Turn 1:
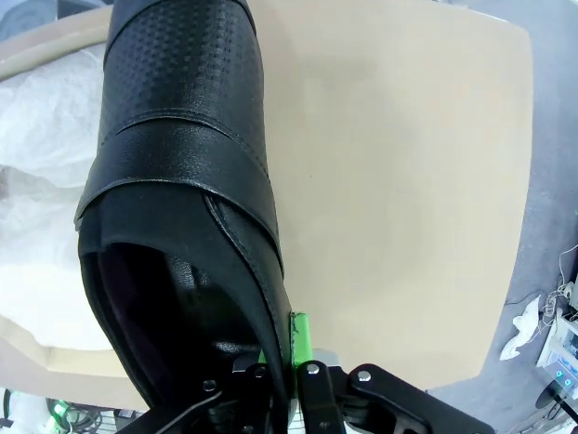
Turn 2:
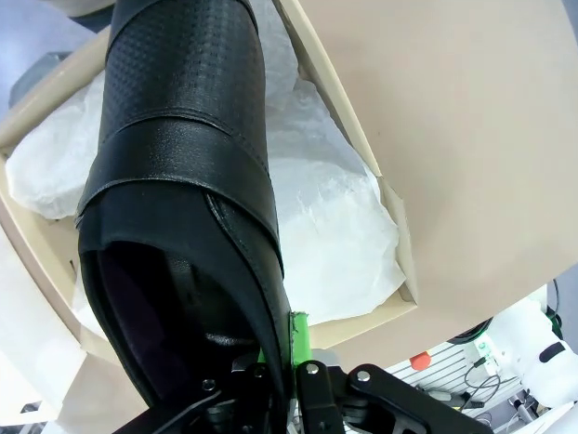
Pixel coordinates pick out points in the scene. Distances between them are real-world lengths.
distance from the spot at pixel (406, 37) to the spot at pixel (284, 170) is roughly 218 mm
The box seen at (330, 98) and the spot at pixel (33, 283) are 505 mm apart.
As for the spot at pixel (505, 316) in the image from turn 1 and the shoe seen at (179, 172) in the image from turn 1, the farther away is the spot at pixel (505, 316) in the image from turn 1.
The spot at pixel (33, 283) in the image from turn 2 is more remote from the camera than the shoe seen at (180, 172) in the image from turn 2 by 331 mm.
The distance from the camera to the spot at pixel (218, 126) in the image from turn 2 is 100 mm.
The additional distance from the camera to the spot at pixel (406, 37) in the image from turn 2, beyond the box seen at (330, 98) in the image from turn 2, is 86 mm.
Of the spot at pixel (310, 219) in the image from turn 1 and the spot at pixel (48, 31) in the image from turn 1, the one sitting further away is the spot at pixel (310, 219) in the image from turn 1.
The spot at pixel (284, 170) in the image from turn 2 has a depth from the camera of 294 mm.
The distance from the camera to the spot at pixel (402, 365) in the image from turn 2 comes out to 643 mm.
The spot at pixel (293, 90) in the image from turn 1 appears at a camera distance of 352 mm.
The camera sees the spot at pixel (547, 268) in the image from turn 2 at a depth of 439 mm.
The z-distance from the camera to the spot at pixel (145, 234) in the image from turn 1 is 79 mm.
